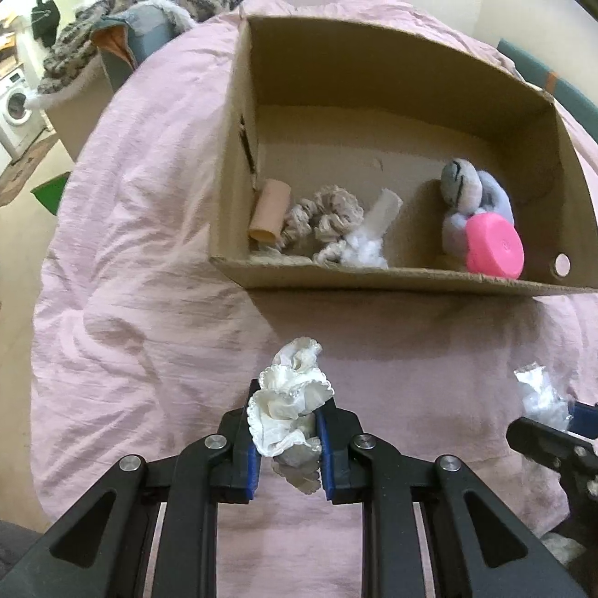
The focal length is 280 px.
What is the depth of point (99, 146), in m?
0.235
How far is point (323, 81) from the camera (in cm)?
17.7
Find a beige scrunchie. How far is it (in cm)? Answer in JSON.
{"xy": [324, 218], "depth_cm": 17.6}
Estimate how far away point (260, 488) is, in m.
0.141
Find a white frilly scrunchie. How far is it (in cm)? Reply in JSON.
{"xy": [290, 405], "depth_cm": 9.2}
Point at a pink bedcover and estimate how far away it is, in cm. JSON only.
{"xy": [131, 294], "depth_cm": 18.4}
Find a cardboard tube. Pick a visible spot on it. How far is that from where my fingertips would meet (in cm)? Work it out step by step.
Where the fingertips would meet: pixel (288, 386), depth ≈ 13.1 cm
Cardboard tube: pixel (270, 212), depth ≈ 18.7 cm
Ahead = object depth − fingertip depth = 18.7 − 13.1 = 5.6 cm
Right of the fingertips ≈ -1.3 cm
Down from the fingertips ≈ -10.4 cm
Distance = √(ahead² + right² + down²) = √(5.6² + (-1.3)² + (-10.4)²) = 11.9 cm
